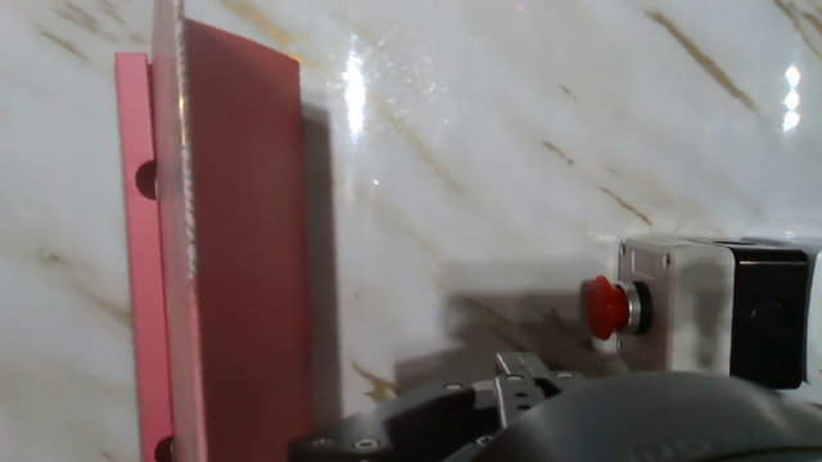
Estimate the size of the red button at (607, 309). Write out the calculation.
Actual size: about 3.2 cm
Edge pixels: (607, 279), (607, 339)
Size in pixels = 339 - 279 = 60 px
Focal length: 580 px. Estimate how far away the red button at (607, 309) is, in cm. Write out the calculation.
Distance from the camera = focal length * actual size / size in pixels = 580 * 3.2 / 60 = 30.9 cm
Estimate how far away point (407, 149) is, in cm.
34.8
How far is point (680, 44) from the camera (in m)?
0.346
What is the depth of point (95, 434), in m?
0.357
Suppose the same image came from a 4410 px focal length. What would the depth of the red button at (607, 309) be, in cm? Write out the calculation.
Distance from the camera = focal length * actual size / size in pixels = 4410 * 3.2 / 60 = 235.2 cm
